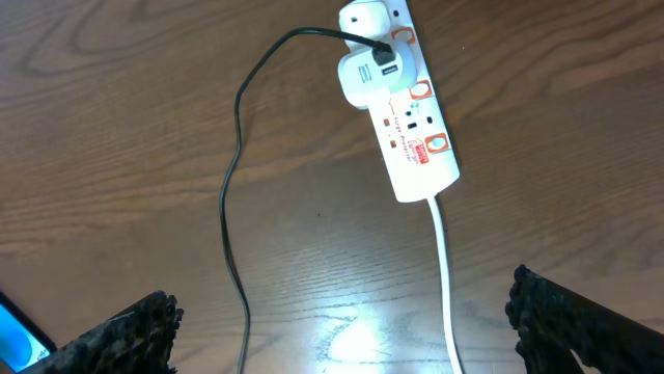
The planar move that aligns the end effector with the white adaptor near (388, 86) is 5.1 cm right and 2.7 cm up.
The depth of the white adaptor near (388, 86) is 29.8 cm.
